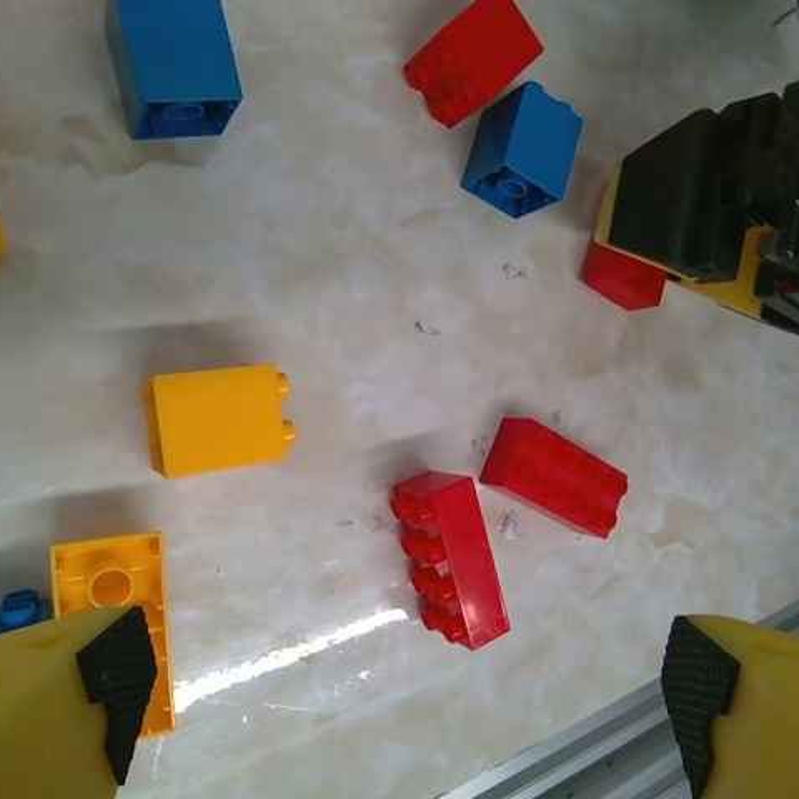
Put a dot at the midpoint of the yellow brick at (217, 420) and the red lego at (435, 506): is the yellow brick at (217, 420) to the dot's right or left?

left

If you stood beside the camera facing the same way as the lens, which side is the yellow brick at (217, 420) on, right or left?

left

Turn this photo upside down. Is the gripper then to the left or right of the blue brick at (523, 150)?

right

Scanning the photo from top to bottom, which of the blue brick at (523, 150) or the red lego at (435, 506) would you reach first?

the blue brick

